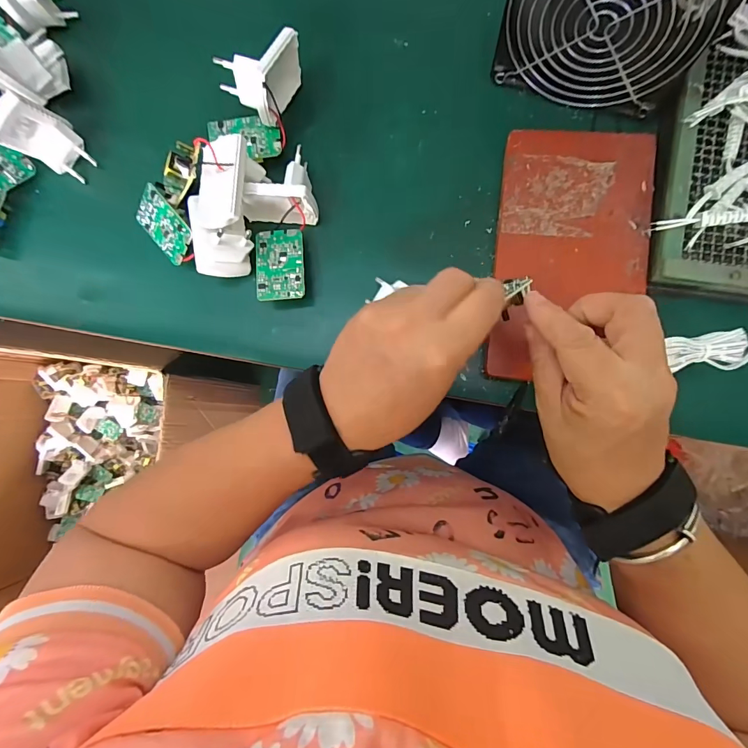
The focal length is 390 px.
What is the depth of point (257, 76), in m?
0.269
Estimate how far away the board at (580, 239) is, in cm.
27.5
